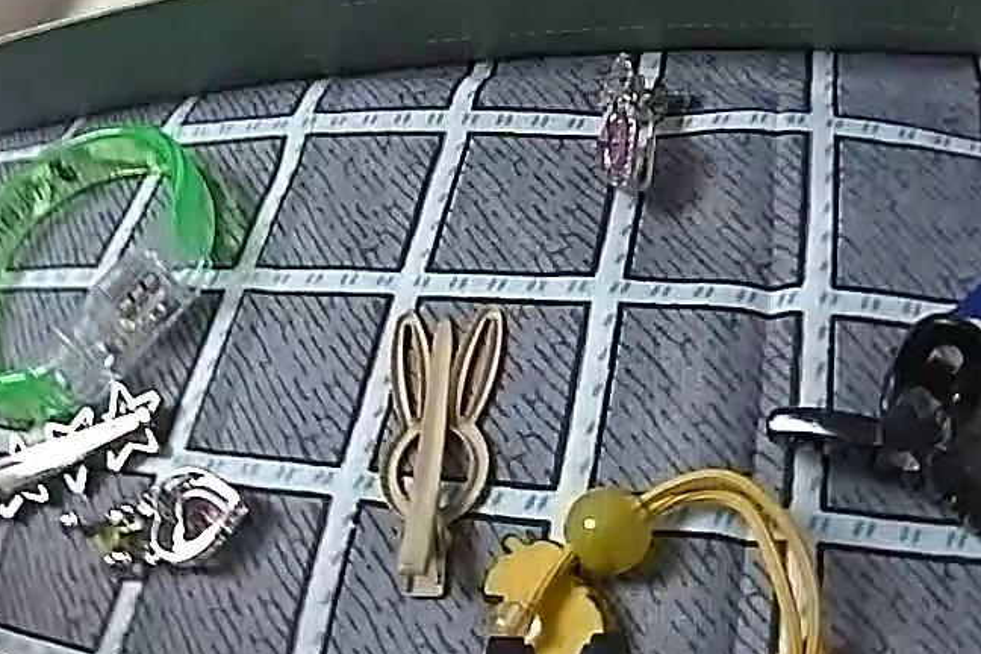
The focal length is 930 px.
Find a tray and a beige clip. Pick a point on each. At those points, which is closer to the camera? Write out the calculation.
Tray: pixel (87, 32), depth ≈ 19.6 cm
Beige clip: pixel (439, 380), depth ≈ 16.5 cm
Comparison: 16.5 < 19.6
Closer: beige clip
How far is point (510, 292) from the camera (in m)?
0.173
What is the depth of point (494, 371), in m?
0.165
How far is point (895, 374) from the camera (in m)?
0.135
